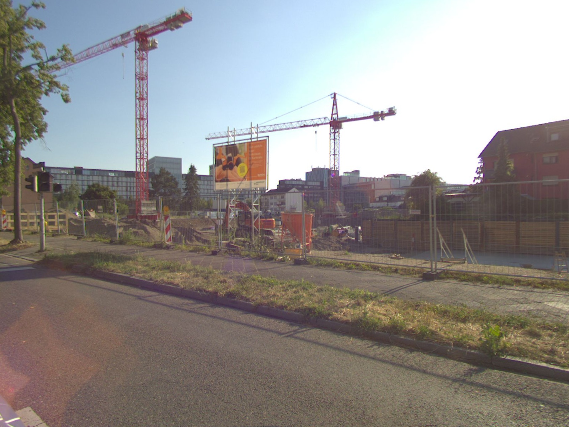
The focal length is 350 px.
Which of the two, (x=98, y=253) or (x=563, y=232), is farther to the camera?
(x=563, y=232)

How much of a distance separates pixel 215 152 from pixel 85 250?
6.56 m

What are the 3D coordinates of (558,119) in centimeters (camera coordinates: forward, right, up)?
(5162, 3810, 1269)

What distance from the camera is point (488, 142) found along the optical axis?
55959 millimetres

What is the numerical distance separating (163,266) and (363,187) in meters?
5.45

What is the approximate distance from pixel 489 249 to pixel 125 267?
125ft

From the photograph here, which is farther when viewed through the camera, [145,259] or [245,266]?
[145,259]

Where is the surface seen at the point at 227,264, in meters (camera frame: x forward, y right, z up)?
(9.74, -1.58, -1.37)

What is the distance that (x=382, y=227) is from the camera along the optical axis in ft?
146

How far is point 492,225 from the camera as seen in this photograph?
3763 centimetres

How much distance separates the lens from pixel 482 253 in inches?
1425

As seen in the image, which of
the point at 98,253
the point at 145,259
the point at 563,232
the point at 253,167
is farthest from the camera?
the point at 563,232

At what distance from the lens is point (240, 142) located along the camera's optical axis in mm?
14960

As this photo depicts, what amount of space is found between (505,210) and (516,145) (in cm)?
1821

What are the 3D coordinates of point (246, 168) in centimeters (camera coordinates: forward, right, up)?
(1476, -162, 181)

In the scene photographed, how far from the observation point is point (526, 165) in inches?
1975

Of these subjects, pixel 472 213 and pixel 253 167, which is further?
pixel 472 213

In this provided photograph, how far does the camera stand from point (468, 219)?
3902 cm

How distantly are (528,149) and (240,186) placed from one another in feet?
161

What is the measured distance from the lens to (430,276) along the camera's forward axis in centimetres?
773

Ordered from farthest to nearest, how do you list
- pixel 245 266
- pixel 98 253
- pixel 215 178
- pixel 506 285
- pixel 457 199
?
pixel 457 199 → pixel 215 178 → pixel 98 253 → pixel 245 266 → pixel 506 285

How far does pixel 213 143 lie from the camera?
51.4 ft

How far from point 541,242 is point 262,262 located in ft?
117
